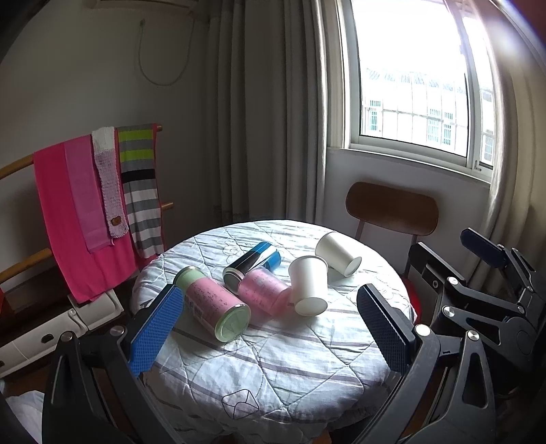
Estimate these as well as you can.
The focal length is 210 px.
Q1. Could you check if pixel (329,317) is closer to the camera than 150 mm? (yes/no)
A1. no

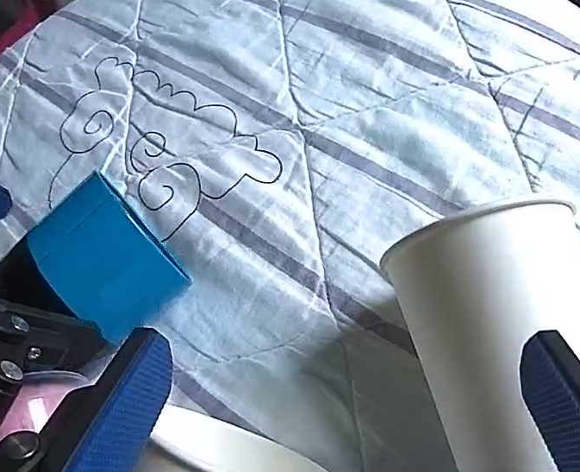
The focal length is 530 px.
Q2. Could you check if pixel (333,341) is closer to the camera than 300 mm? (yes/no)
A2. yes

